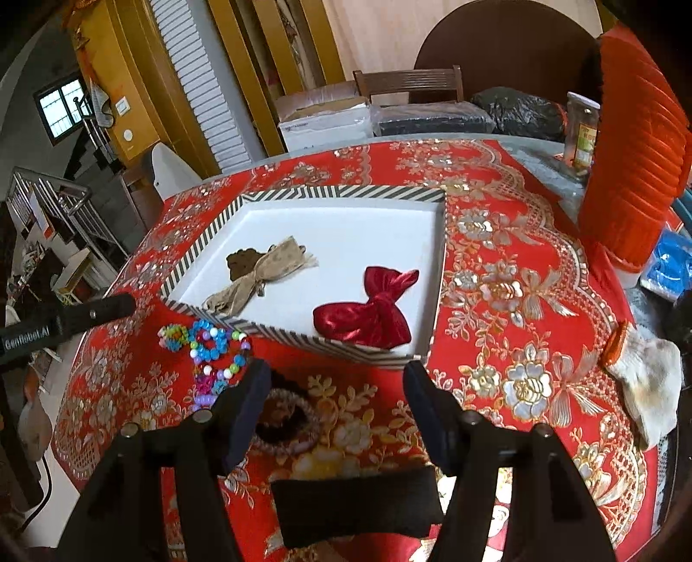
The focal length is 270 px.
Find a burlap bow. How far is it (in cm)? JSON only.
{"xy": [284, 258], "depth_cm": 27.8}
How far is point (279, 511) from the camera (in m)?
0.129
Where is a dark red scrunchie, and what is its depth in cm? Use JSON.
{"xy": [376, 323], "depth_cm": 21.2}
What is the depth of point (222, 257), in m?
0.362
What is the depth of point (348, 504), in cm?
12.4
